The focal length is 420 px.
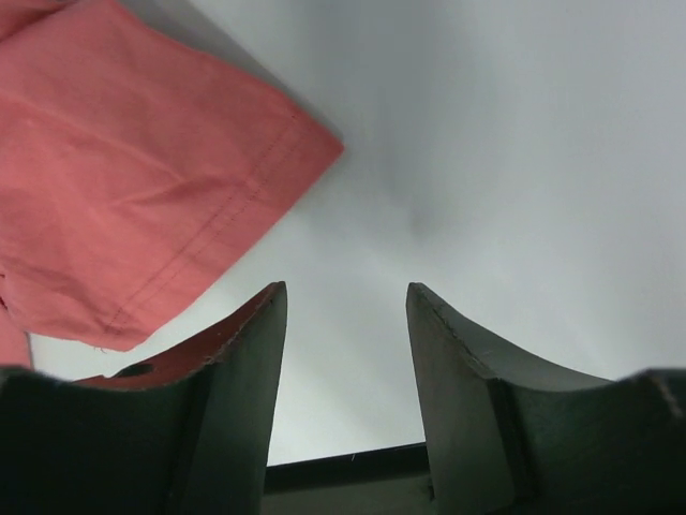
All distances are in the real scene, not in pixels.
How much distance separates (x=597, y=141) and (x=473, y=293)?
0.249ft

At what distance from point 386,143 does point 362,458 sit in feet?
0.656

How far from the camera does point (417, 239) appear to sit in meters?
0.180

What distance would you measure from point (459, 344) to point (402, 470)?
21.0 centimetres

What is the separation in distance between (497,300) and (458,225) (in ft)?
0.133

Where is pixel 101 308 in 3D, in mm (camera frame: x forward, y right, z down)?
(242, -138, 21)

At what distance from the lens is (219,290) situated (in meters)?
0.218

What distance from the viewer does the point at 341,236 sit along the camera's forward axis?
0.614 feet

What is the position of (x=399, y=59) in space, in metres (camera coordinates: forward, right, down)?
(0.146, 0.018, -0.073)

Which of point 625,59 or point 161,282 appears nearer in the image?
point 625,59

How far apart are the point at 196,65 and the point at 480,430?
0.513 ft

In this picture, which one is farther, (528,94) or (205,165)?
(205,165)

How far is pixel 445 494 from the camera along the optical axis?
0.102 meters

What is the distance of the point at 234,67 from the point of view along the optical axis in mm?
157

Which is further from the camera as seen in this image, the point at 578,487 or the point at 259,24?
the point at 259,24

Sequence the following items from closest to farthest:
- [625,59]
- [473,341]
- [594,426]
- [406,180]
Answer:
[594,426]
[473,341]
[625,59]
[406,180]

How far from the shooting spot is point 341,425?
0.255 m

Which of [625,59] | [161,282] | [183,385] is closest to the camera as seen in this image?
[183,385]

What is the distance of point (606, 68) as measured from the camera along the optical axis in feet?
0.442

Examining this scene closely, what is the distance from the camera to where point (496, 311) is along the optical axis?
0.625 feet

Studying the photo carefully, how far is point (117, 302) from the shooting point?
9.31 inches

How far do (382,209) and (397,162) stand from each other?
0.82 inches

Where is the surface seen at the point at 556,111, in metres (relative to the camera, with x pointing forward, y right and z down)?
(0.144, 0.072, -0.055)
